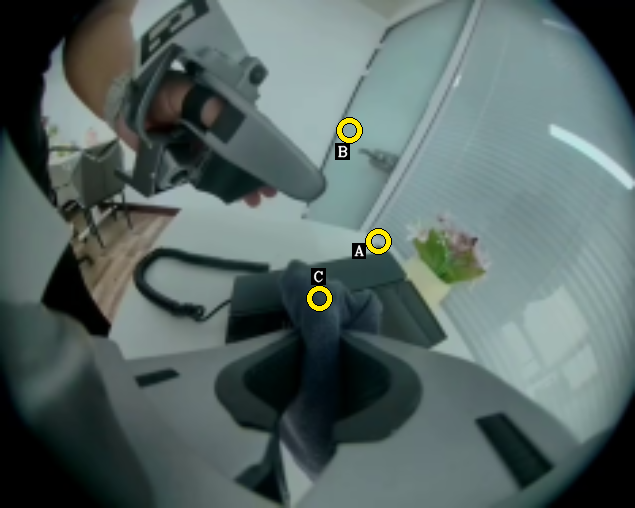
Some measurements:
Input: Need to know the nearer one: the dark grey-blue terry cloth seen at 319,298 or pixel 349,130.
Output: The dark grey-blue terry cloth seen at 319,298
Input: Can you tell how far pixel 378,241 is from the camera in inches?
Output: 18.6 in
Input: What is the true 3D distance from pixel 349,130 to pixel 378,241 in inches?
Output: 36.5 in
